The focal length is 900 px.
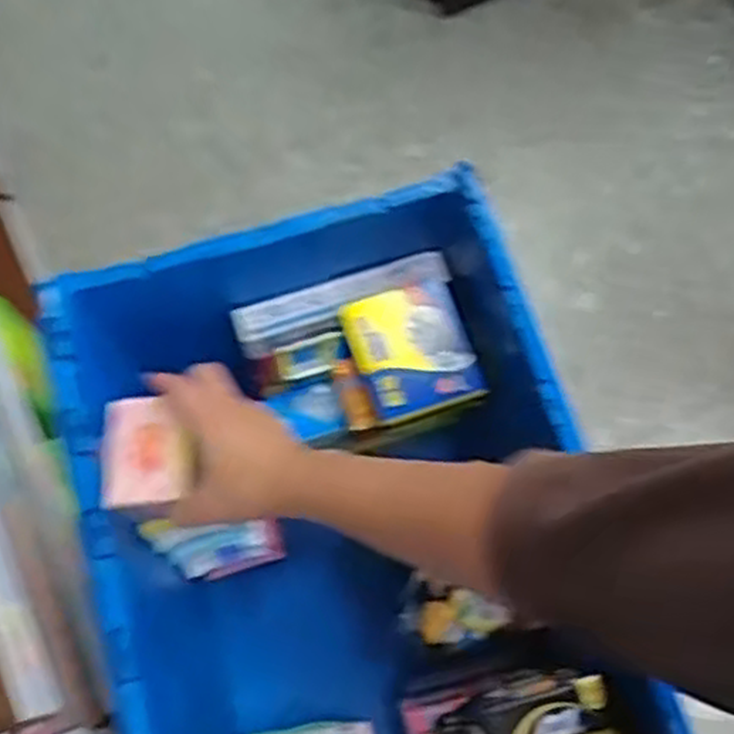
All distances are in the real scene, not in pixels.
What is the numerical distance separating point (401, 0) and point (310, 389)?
1.399 metres

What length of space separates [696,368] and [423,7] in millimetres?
1000

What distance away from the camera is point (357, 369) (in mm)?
911

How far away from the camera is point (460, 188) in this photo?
0.871 m

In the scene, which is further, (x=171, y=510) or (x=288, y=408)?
(x=288, y=408)

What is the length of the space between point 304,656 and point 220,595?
0.451 feet

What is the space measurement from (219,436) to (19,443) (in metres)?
0.513

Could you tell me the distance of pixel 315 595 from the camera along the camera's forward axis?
113.9cm

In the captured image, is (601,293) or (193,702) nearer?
(193,702)

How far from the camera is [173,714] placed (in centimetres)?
104.9

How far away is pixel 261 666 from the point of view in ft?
3.646

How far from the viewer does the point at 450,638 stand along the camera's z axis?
35.50 inches

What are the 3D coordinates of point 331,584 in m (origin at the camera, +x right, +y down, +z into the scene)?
(-0.046, 0.278, 1.144)

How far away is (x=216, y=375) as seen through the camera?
0.729 m

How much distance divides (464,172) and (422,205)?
0.051m

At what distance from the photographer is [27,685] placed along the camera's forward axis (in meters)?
0.724

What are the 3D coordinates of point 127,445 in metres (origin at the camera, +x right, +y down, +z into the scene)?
(-0.200, 0.065, 0.740)

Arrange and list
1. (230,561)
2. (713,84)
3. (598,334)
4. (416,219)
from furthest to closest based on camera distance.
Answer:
(713,84), (598,334), (230,561), (416,219)

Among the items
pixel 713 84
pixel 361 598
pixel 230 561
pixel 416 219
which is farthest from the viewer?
pixel 713 84

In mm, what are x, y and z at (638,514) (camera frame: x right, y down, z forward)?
(130, 72, 439)

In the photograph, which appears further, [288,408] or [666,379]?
[666,379]

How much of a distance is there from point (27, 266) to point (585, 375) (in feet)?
3.589

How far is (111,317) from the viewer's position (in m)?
0.872
